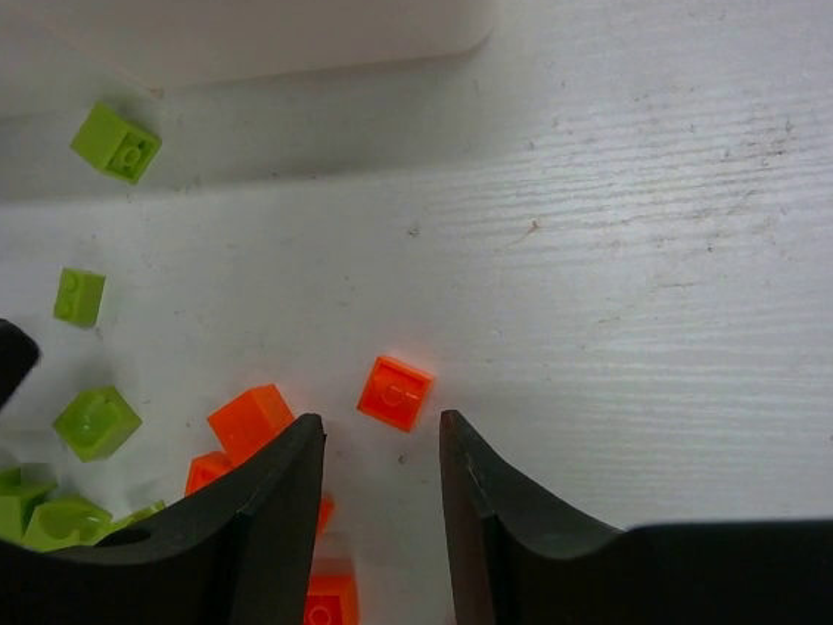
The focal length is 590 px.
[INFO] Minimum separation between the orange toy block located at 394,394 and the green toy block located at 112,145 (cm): 9.2 cm
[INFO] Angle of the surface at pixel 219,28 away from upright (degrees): 6°
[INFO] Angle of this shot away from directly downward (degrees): 10°
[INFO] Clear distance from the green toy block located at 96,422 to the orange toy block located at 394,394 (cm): 7.1 cm
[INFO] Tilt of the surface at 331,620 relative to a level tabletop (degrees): 4°
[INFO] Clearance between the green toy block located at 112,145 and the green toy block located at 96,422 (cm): 6.2 cm
